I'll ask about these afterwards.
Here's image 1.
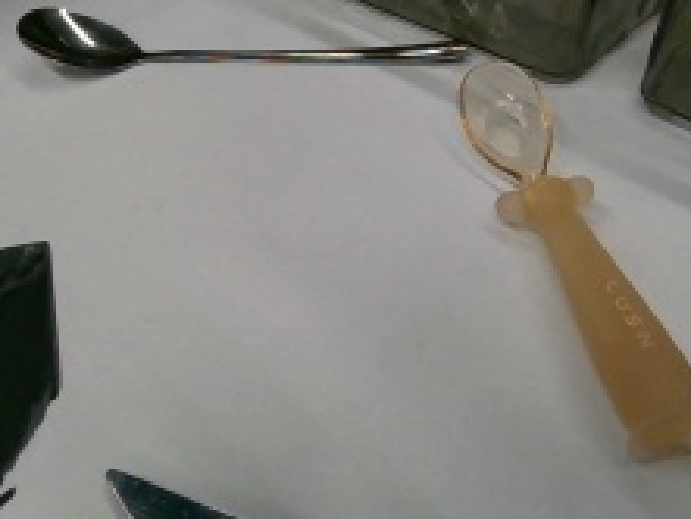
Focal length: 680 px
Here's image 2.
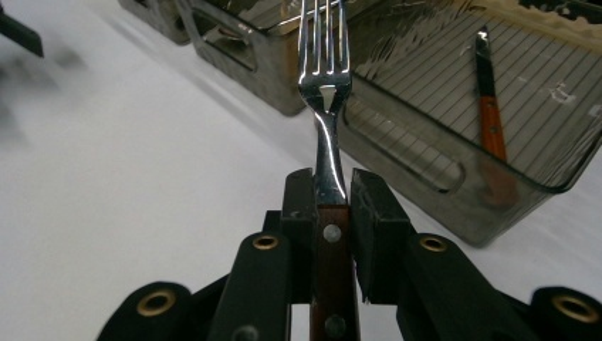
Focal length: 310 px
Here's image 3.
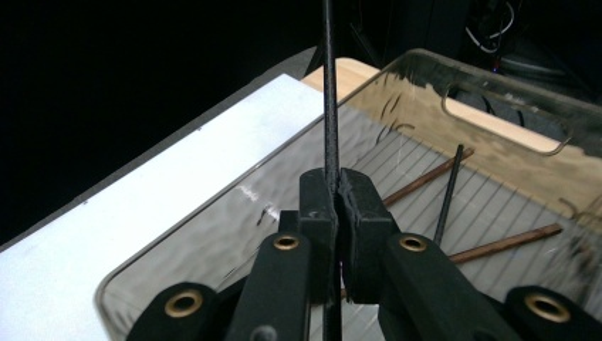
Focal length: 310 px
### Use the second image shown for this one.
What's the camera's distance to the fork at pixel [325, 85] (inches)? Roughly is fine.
About 5 inches.

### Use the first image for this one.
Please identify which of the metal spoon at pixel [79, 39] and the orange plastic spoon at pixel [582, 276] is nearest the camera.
The orange plastic spoon.

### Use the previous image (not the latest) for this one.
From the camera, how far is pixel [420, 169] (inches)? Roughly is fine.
About 9 inches.

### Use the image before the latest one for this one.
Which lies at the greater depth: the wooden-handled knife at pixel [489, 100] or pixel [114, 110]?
Pixel [114, 110].

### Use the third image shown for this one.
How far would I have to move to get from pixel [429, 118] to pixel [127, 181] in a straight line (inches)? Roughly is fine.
About 11 inches.

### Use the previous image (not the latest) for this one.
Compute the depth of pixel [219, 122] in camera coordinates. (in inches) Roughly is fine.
About 11 inches.

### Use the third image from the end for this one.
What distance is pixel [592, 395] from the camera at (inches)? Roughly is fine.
About 6 inches.

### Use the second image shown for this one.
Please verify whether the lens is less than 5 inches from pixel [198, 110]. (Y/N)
N.

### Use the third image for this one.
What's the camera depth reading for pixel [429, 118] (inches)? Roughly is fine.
About 10 inches.

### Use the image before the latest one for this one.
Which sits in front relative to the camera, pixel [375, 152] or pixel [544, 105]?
Pixel [375, 152].

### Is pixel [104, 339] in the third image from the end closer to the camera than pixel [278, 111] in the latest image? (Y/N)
Y.

